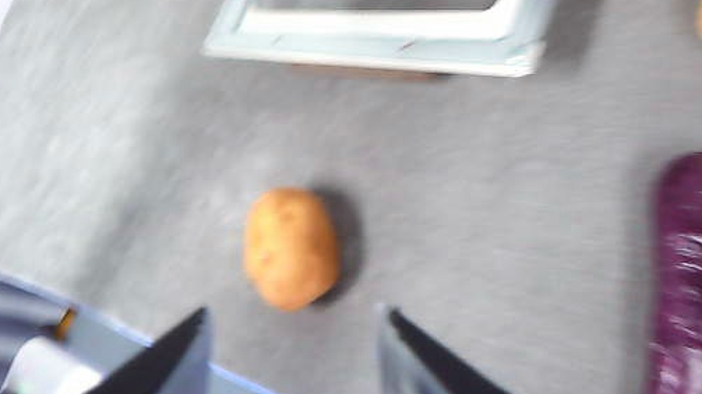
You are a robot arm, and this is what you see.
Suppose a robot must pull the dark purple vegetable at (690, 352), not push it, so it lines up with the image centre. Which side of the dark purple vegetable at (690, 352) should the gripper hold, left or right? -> Left
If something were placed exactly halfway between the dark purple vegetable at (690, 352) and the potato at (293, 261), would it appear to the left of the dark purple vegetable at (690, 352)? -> Yes
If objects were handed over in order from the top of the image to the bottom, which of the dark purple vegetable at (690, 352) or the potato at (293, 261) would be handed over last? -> The dark purple vegetable
